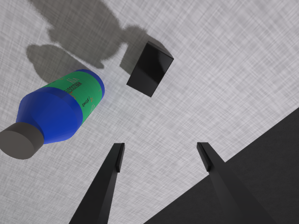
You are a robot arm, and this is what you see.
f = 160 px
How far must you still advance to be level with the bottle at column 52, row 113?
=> approximately 1.7 cm
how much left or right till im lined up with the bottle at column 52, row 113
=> 10.2 cm left
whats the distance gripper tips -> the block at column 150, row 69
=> approximately 10.0 cm
